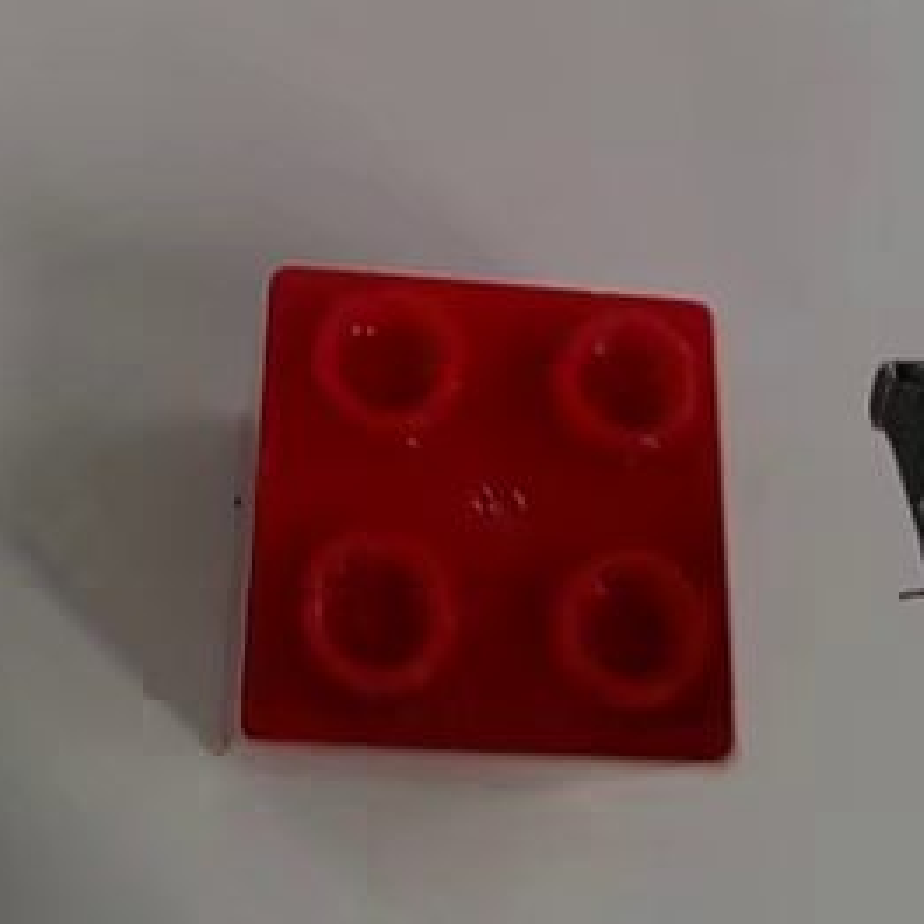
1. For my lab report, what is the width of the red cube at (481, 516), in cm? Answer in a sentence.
To grasp the red cube at (481, 516), the gripper must open about 3 cm.
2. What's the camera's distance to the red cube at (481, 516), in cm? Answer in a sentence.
From the lens, the red cube at (481, 516) is about 10 cm away.
